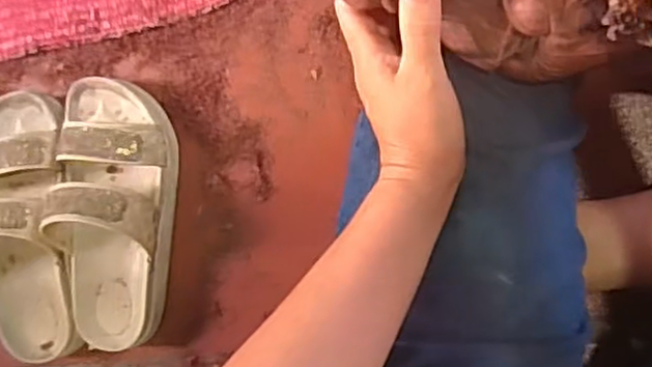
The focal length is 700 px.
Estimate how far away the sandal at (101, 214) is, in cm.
59.0
